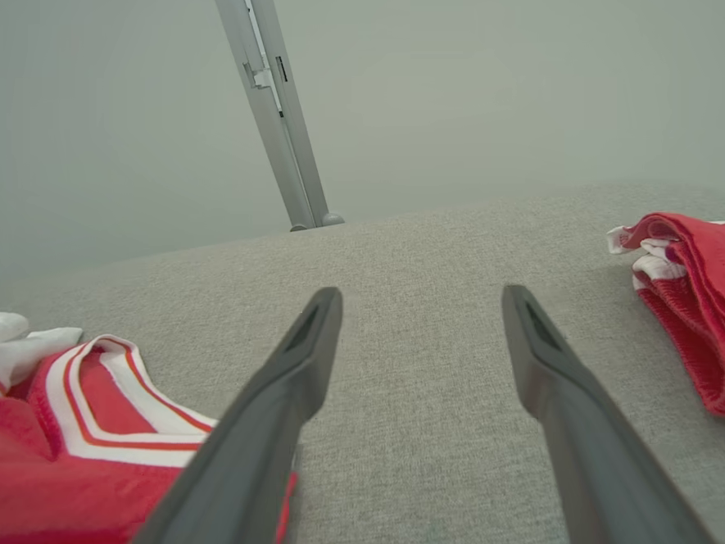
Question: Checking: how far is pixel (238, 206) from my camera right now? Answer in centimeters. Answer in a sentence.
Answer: Pixel (238, 206) has a depth from the camera of 71.8 cm.

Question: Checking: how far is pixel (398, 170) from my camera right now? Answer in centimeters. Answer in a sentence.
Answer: Pixel (398, 170) has a depth from the camera of 68.7 cm.

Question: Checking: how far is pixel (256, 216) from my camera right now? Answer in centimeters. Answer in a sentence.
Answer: Pixel (256, 216) has a depth from the camera of 72.8 cm.

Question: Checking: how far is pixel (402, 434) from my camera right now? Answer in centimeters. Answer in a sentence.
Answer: Pixel (402, 434) has a depth from the camera of 19.4 cm.

